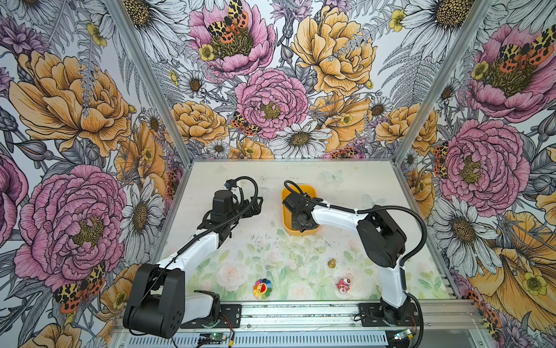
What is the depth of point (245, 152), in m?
1.25
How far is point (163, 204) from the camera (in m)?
1.03
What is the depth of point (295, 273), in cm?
84.8
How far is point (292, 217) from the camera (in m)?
0.88
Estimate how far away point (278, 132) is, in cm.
113.9
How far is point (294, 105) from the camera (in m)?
1.02
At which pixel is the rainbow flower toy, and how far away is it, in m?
(262, 288), 0.800 m
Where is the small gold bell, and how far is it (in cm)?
(331, 264), 85.0 cm
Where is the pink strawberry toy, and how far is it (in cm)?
(343, 286), 77.6 cm
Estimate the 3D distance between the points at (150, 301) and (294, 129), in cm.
90.7
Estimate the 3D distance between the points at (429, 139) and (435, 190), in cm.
23.3
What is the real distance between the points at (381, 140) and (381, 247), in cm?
82.5
